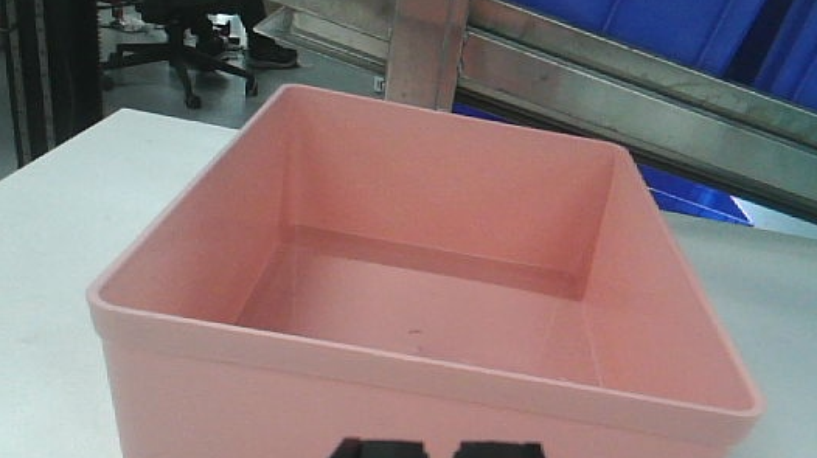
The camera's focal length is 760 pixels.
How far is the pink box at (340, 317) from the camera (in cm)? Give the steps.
Physical size ≈ 22.9 cm
Edges: (99, 281), (751, 380)
Size in the image = √((751 − 99)² + (380 − 281)²) = 659 px
Depth = focal length × physical size ÷ size in the image = 760 × 22.9 ÷ 659 = 26.4 cm
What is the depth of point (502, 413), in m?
0.264
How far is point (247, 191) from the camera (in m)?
0.421
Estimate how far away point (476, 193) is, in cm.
52.9
